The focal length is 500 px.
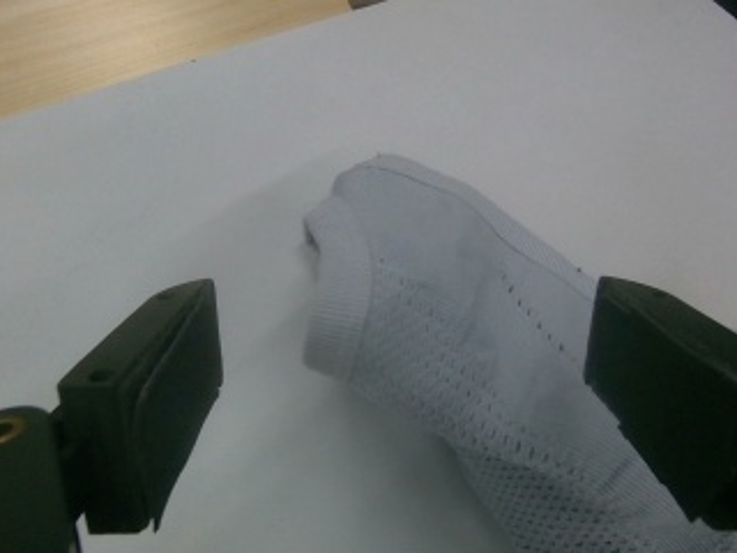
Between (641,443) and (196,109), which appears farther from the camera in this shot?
(196,109)

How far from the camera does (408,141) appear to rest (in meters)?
0.258

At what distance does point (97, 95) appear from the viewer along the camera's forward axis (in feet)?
0.739

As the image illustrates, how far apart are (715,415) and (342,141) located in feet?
0.682

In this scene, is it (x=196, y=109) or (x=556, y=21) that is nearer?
(x=196, y=109)

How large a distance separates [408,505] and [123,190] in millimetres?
169

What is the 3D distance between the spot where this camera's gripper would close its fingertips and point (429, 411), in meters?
0.054

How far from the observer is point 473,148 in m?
0.267

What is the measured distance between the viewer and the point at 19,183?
19.7 centimetres

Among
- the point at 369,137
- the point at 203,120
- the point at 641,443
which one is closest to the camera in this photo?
the point at 641,443

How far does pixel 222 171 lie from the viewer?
22.3 centimetres

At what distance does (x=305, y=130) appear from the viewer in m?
0.245

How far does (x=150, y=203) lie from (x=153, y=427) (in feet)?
0.519

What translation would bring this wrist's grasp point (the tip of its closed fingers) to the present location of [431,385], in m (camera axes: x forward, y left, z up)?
(0.039, -0.013, -0.026)

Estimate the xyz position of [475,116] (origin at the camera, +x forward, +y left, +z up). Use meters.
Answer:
(0.279, -0.059, 0.089)

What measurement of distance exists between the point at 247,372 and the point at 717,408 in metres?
0.150

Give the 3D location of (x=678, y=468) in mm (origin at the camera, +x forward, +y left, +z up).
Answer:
(73, -45, -28)

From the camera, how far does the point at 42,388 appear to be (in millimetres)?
166

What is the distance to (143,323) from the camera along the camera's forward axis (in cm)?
8.0

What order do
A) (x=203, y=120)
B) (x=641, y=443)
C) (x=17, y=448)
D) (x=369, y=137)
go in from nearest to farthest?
(x=17, y=448) < (x=641, y=443) < (x=203, y=120) < (x=369, y=137)

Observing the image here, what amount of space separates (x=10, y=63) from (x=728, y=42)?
0.478 meters

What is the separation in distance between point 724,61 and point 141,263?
41.8cm

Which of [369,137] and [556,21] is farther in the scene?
[556,21]

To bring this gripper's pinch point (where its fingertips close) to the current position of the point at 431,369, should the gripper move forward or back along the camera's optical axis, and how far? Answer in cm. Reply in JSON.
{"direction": "forward", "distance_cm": 3.9}

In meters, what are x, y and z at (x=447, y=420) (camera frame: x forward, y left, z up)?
(0.155, -0.024, -0.044)

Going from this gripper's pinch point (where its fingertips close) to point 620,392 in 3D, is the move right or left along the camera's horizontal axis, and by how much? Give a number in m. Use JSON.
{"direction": "right", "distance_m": 0.036}

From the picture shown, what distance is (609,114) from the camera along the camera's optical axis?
309 millimetres
